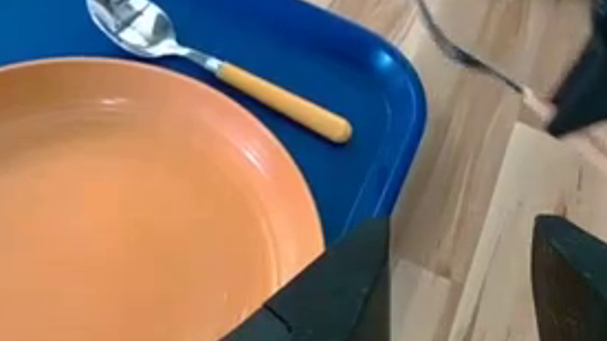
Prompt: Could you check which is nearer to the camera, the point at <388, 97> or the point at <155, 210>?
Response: the point at <155, 210>

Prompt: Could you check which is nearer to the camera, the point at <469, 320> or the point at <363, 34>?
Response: the point at <469, 320>

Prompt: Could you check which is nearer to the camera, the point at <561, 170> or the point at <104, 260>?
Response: the point at <104, 260>

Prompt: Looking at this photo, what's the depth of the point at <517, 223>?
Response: 18.6 inches

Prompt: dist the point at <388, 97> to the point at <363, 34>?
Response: 1.9 inches

